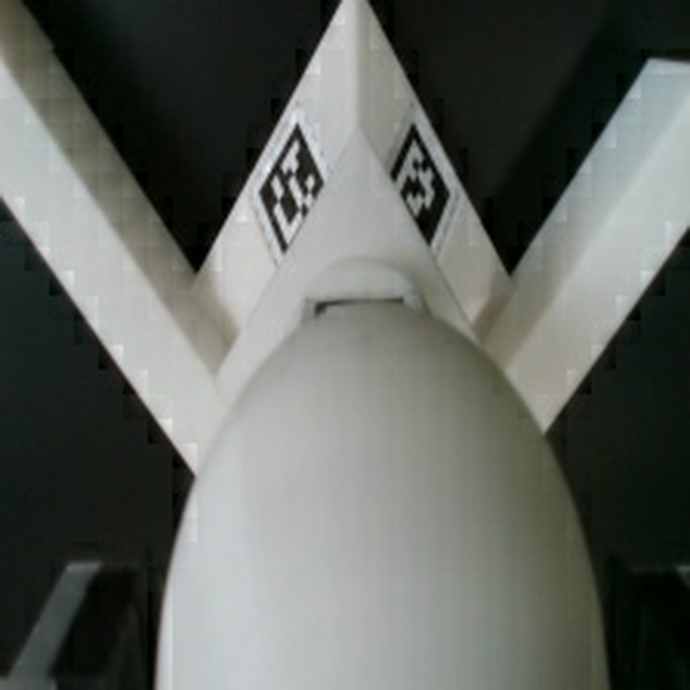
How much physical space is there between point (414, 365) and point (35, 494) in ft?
0.66

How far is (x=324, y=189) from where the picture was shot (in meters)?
0.12

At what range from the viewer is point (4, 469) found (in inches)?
7.97

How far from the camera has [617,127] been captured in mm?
176

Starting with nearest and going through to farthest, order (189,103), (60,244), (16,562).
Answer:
(60,244), (189,103), (16,562)

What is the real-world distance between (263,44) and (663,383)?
179 millimetres

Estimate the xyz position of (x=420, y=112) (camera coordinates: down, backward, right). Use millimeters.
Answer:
(-45, -172, 25)

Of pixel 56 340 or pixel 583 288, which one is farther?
pixel 56 340

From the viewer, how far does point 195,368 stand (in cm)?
16.3

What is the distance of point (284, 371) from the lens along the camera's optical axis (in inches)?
2.63

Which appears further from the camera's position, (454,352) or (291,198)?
(291,198)

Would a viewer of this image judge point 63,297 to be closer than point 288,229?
No

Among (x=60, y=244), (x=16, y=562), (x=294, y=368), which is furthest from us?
(x=16, y=562)

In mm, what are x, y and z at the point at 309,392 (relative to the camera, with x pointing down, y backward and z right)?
(4, -63, -5)

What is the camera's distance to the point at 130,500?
0.21 meters

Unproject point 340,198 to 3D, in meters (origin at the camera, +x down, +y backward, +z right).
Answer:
(-0.020, -0.124, -0.002)

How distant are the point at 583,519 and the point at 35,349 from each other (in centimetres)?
23.2

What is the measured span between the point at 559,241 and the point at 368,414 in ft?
0.46

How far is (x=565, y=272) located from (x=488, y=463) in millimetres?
120

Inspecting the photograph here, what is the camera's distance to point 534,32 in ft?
0.58

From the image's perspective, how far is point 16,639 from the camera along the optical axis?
0.717 feet

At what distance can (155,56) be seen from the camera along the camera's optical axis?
6.84 inches

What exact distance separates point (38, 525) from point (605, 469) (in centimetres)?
24.3
